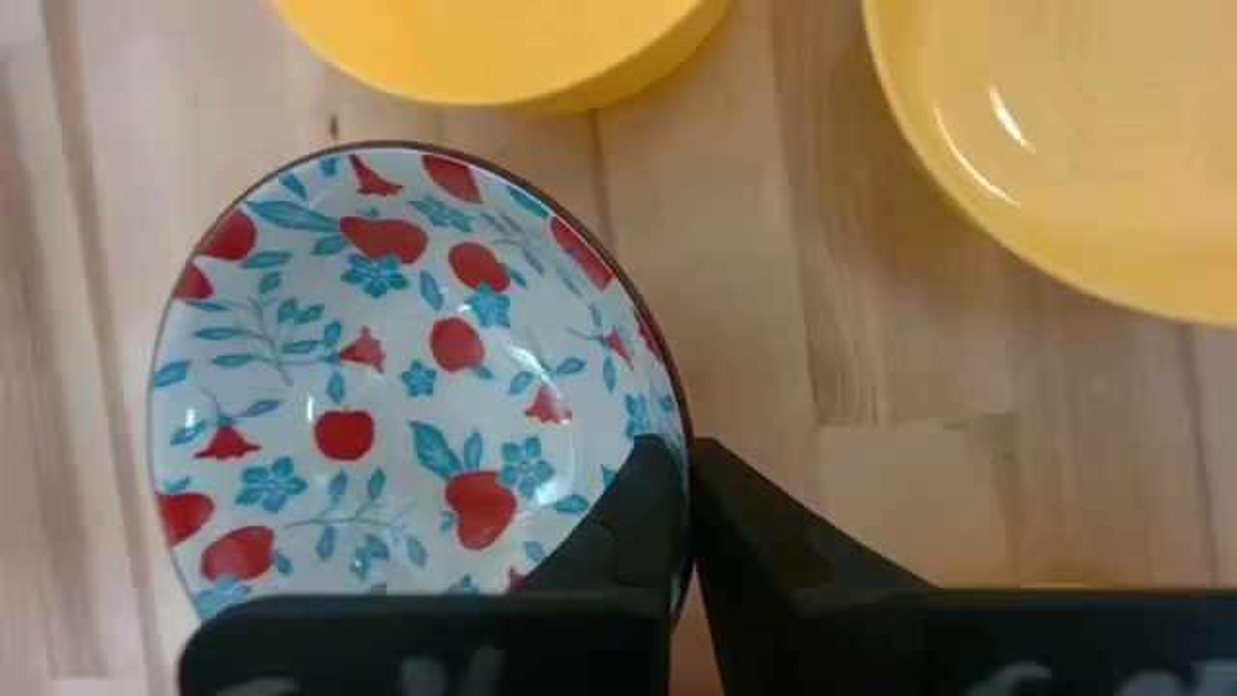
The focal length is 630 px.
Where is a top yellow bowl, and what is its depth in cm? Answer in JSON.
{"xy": [538, 55], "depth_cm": 15.9}
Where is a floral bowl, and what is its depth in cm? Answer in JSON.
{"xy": [414, 383], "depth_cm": 15.0}
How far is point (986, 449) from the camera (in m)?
0.15
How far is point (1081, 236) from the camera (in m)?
0.13
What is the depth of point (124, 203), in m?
0.20
